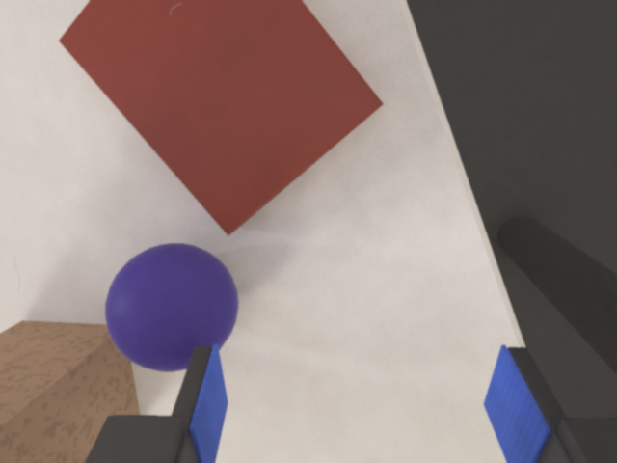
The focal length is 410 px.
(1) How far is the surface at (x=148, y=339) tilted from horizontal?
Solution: 9 deg
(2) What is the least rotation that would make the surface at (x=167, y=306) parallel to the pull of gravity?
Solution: 54 deg
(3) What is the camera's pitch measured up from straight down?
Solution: 18 deg
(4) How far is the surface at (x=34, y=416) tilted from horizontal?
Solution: 90 deg
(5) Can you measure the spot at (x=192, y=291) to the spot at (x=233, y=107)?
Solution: 5.4 cm
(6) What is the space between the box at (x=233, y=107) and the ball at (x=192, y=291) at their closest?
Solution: 0.8 cm
